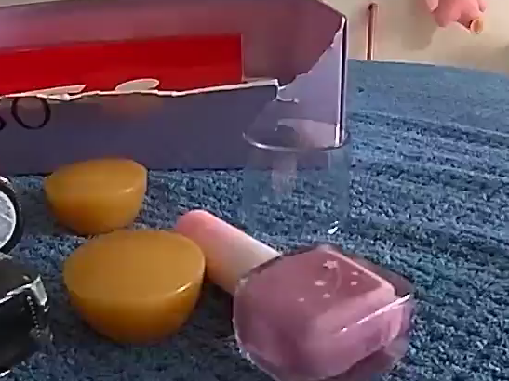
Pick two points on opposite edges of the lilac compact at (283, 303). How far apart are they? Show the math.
Real size ≈ 3.4 cm
Opposite edges: (257, 365), (308, 247)
Size in pixels = √((308 - 257)² + (365 - 247)²) = 129 px
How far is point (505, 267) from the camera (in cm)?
18.2
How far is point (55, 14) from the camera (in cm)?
40.7
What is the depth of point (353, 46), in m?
1.46
